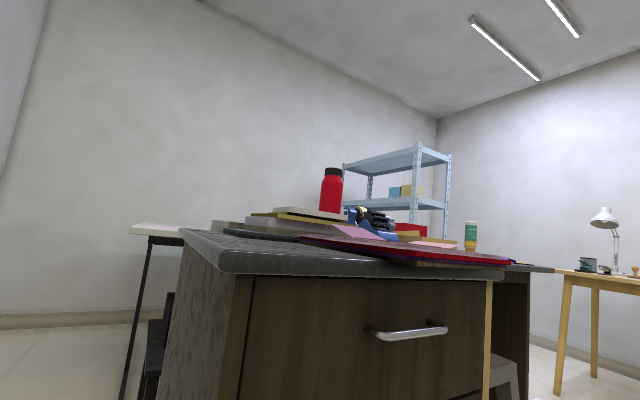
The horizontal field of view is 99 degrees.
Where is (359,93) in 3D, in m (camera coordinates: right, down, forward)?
(0.463, -1.248, 3.190)

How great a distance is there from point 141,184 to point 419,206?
2.175 m

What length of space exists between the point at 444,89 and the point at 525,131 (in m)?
0.966

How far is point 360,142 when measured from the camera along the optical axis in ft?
10.372

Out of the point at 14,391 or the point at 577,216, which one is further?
the point at 577,216

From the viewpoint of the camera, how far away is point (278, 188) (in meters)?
2.606

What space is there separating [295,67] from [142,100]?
4.692ft

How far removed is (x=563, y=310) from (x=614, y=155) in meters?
1.566

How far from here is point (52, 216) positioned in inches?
70.07

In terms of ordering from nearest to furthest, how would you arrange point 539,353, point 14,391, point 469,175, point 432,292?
point 432,292 → point 14,391 → point 539,353 → point 469,175

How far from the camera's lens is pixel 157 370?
0.778 metres

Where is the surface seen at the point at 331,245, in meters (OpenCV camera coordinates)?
(0.019, 0.076, 0.457)

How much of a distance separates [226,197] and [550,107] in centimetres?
329.0

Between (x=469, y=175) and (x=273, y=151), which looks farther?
(x=469, y=175)

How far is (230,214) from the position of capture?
2.364 metres

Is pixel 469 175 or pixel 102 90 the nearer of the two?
pixel 102 90

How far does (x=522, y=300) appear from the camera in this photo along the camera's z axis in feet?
3.546

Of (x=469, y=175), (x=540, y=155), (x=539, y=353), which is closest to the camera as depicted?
(x=539, y=353)

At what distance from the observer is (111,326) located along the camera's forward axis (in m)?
1.867

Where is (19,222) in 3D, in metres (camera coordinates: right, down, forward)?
(-1.877, 0.141, 1.701)

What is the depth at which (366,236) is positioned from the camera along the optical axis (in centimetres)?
50.0

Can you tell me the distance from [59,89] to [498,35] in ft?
11.024

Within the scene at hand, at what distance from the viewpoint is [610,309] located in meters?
2.175
